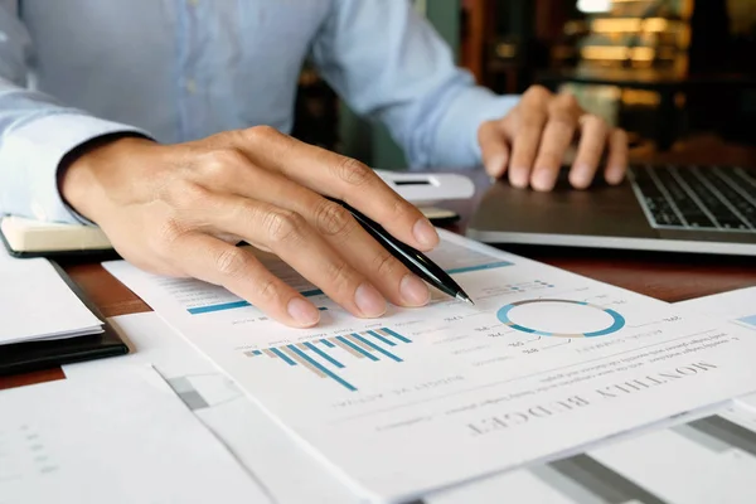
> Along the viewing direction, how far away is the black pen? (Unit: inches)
approx. 19.9 inches
